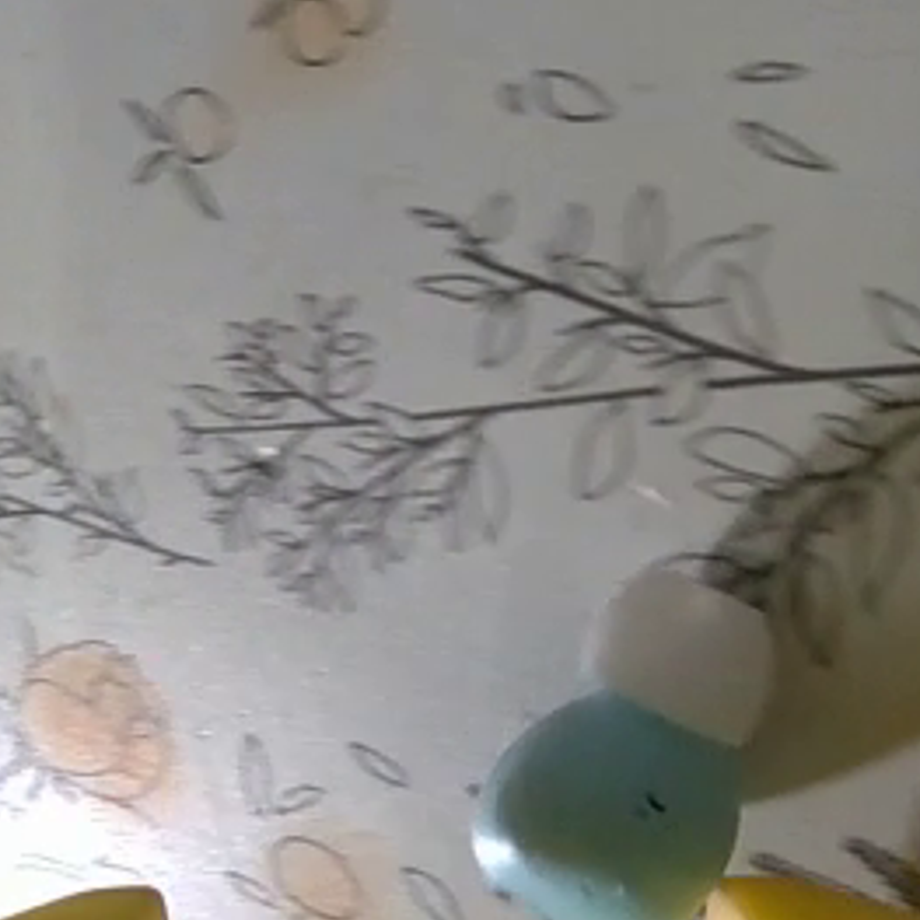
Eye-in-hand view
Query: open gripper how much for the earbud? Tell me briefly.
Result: Something like 1.4 cm.
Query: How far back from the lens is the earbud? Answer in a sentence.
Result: I'd say 9.1 cm.
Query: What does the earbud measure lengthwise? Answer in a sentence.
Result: It's about 2.5 cm long.
